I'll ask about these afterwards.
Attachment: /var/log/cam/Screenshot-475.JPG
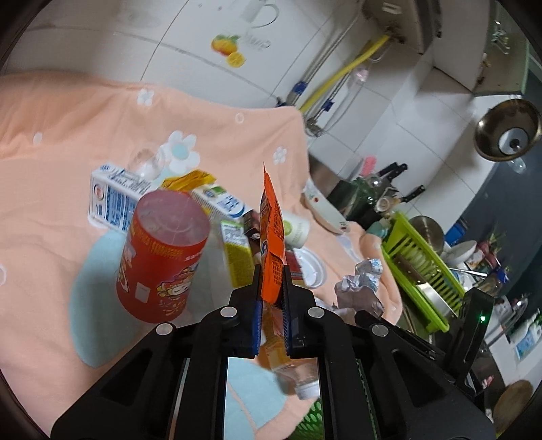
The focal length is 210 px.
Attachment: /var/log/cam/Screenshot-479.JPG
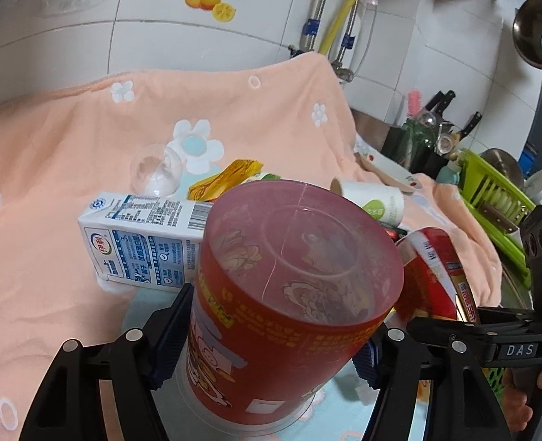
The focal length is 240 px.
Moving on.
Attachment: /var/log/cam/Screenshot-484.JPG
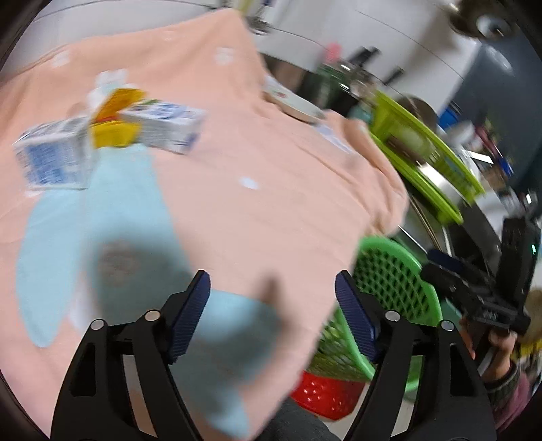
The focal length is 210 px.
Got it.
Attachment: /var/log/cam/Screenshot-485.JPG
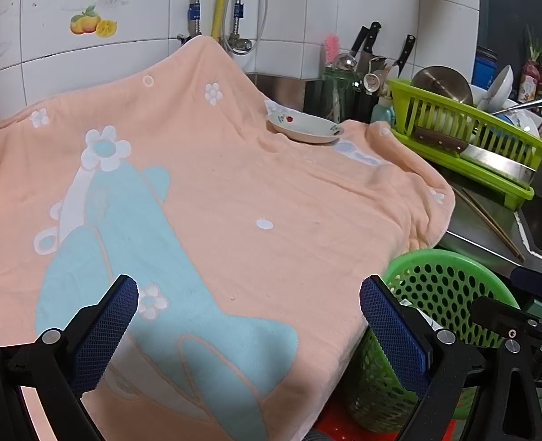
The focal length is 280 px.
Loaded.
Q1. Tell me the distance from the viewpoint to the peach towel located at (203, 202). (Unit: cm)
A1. 37.0

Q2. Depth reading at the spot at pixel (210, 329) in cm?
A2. 21.9

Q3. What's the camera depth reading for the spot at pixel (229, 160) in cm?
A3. 47.3

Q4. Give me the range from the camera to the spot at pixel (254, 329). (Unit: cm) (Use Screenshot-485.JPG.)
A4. 22.4

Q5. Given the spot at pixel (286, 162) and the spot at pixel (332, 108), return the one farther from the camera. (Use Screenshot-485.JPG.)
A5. spot at pixel (332, 108)

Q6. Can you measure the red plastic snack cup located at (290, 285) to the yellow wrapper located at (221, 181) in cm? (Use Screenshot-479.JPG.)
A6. 18.4

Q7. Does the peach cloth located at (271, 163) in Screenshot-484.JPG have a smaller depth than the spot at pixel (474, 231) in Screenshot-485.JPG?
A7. Yes.

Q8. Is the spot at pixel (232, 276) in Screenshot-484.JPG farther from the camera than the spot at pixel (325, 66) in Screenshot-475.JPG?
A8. No.

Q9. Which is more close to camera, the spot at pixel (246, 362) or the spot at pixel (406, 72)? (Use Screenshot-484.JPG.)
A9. spot at pixel (246, 362)

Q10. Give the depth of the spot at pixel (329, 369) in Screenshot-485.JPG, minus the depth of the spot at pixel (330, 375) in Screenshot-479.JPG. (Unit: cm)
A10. 13.0

